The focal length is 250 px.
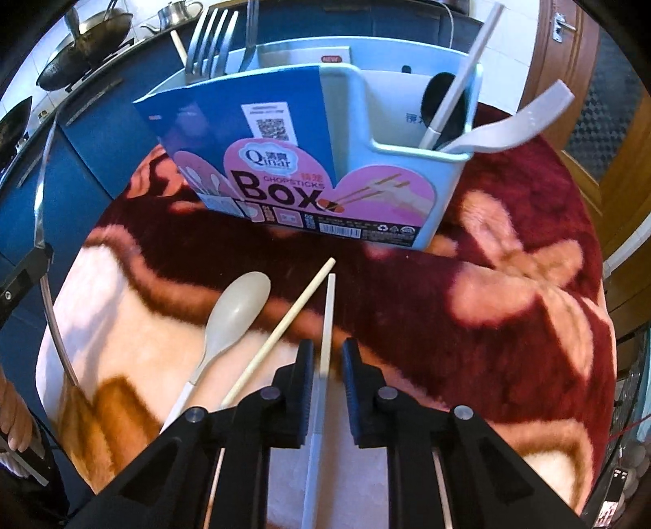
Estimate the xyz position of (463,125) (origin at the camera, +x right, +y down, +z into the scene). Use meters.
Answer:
(0.070, -0.080, 0.094)

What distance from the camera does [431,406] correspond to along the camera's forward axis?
0.354ft

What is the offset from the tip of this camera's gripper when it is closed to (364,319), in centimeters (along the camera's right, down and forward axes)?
(1.9, -1.7, 0.3)

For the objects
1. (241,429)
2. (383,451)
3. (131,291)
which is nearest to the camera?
(241,429)

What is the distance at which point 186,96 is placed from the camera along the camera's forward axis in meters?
0.073

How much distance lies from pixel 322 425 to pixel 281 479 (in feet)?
0.130

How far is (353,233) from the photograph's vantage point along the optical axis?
153mm

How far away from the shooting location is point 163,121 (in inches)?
3.63

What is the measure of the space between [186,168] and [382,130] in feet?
0.420

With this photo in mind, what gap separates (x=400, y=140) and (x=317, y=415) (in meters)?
0.162

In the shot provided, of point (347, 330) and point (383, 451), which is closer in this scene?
point (383, 451)

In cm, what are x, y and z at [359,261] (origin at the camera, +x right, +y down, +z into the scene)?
(2.0, -1.3, 14.9)

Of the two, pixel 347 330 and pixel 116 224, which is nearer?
pixel 347 330

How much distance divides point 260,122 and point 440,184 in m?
0.083

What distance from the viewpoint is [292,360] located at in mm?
125

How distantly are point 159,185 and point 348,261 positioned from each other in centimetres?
25.2

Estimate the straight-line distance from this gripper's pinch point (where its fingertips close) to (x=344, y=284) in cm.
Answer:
3.9

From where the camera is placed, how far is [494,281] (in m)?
0.134

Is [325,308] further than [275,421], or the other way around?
[325,308]

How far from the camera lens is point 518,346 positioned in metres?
0.114

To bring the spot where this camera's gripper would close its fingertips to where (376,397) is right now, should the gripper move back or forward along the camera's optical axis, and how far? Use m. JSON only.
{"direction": "back", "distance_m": 0.054}

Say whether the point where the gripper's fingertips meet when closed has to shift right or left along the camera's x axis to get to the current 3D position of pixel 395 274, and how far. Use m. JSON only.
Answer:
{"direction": "right", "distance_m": 0.039}

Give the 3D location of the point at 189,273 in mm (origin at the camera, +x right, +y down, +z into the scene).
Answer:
(-95, -6, 156)

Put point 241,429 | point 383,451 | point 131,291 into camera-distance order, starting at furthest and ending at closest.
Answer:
1. point 131,291
2. point 383,451
3. point 241,429

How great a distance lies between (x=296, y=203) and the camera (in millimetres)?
135

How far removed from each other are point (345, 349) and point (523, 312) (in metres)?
0.119

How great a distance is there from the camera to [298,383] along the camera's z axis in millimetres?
83
